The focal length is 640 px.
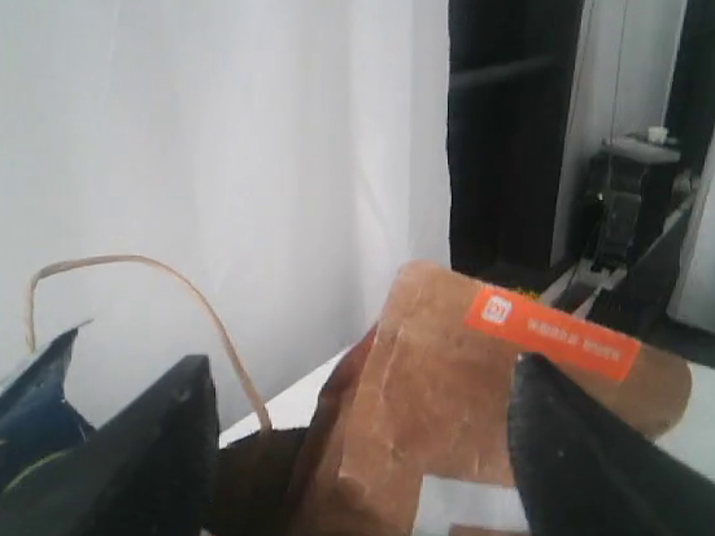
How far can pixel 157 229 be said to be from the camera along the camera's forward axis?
0.518 m

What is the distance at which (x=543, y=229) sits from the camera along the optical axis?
6.720 ft

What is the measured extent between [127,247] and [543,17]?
65.97 inches

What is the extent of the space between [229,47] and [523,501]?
486 mm

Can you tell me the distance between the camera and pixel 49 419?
6.13 inches

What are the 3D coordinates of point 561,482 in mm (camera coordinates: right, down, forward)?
(30, 31, 96)

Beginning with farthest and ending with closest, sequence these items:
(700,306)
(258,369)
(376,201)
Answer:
(700,306)
(376,201)
(258,369)

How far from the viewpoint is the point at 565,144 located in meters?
1.947

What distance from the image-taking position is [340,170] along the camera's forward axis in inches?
26.40

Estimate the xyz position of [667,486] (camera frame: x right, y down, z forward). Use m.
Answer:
(0.036, 0.025, 0.076)

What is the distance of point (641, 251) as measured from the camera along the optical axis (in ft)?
7.060

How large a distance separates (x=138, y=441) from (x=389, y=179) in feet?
2.116

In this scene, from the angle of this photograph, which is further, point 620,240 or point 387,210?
point 620,240

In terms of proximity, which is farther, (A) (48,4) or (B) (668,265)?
(B) (668,265)

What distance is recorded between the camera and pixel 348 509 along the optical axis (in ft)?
0.589

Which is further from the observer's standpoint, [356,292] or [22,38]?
[356,292]

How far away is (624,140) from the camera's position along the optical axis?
2.143 meters

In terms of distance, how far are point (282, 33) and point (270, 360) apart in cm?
32.3

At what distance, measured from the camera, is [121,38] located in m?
0.452

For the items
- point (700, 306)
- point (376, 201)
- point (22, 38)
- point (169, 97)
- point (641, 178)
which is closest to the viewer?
point (22, 38)

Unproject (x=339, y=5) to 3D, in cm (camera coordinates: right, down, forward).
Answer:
(-1.8, -25.5, 60.8)

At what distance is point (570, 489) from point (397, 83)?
63.6cm

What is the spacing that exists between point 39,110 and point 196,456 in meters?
0.393
